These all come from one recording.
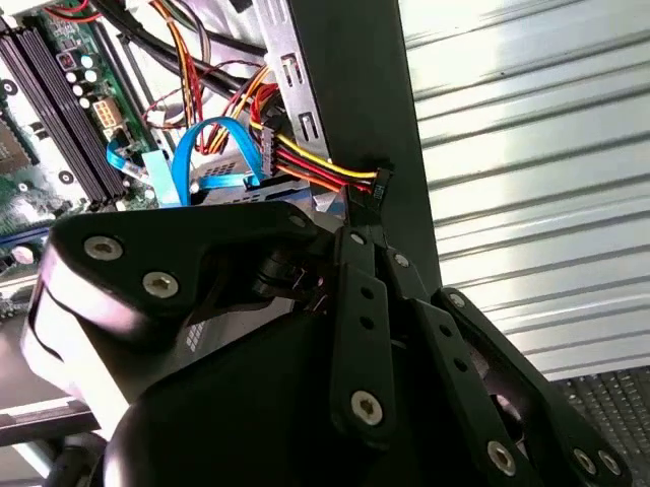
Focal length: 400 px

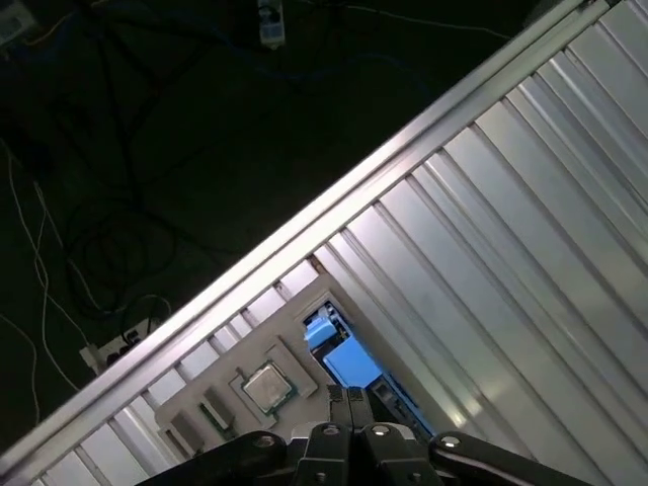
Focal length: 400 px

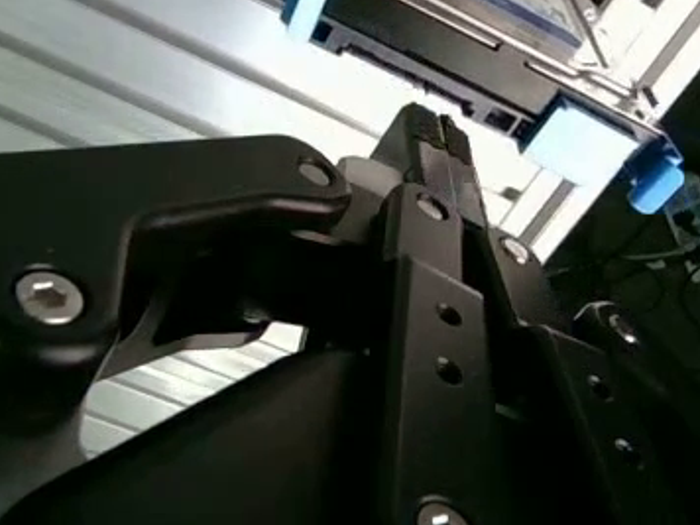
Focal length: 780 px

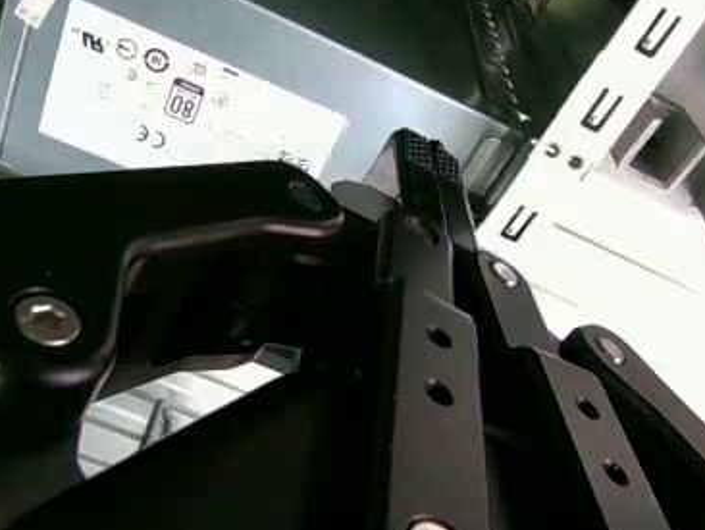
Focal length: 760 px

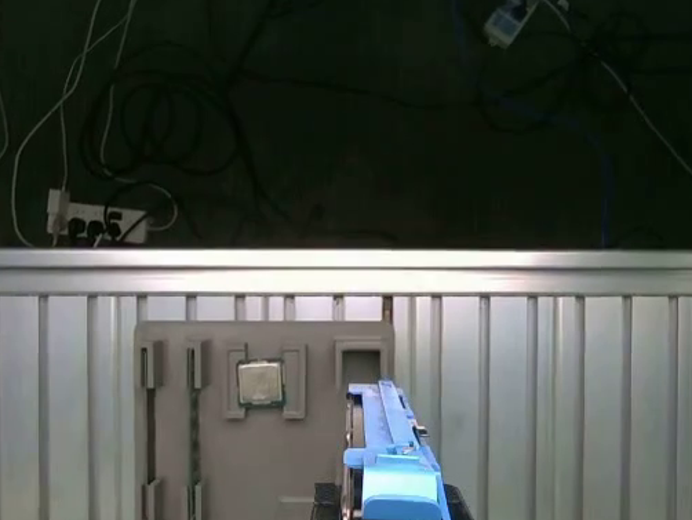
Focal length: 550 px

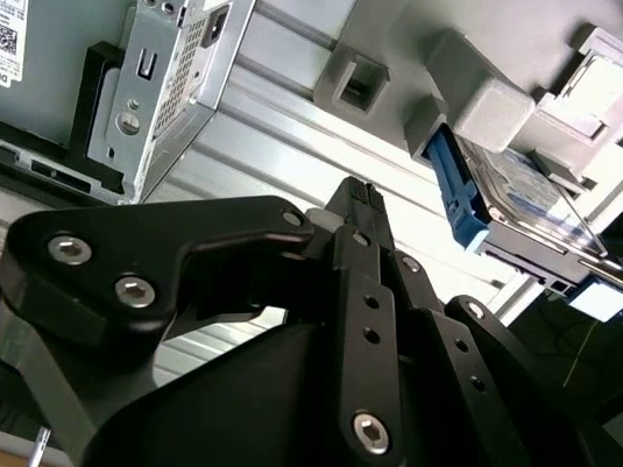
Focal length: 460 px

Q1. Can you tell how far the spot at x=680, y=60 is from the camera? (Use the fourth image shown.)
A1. 34.6 cm

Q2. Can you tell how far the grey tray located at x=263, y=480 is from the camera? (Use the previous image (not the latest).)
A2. 42.7 cm

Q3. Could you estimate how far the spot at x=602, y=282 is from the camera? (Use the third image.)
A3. 145.7 cm

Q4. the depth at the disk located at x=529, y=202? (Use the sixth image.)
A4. 26.0 cm

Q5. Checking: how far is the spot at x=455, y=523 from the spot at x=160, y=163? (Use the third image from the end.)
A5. 17.2 cm

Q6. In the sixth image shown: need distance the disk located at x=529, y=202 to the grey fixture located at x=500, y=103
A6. 8.4 cm

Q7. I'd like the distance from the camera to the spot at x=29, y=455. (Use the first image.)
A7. 51.6 cm

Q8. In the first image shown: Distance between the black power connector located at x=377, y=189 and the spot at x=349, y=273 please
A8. 6.9 cm

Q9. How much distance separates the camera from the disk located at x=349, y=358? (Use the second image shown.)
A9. 21.4 cm

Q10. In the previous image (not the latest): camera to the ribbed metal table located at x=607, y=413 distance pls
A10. 43.9 cm

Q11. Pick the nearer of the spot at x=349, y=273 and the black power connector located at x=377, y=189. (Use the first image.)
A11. the spot at x=349, y=273

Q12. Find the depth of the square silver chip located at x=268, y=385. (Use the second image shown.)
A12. 34.9 cm

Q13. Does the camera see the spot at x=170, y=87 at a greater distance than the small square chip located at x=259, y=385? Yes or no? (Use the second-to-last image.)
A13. yes

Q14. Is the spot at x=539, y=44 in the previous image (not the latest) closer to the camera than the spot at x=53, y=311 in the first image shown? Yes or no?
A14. no

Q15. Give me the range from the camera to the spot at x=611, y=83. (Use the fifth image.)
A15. 129.0 cm

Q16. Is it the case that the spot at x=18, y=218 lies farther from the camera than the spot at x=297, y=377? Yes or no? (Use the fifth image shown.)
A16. yes

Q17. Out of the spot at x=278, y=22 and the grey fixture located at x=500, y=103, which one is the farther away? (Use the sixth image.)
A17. the spot at x=278, y=22

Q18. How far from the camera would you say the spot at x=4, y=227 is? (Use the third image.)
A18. 7.8 cm

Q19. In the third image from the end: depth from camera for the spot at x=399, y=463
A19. 7.2 cm

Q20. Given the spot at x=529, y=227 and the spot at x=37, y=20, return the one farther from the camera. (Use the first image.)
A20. the spot at x=529, y=227

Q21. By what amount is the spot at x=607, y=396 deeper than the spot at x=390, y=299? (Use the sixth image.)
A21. 156.8 cm

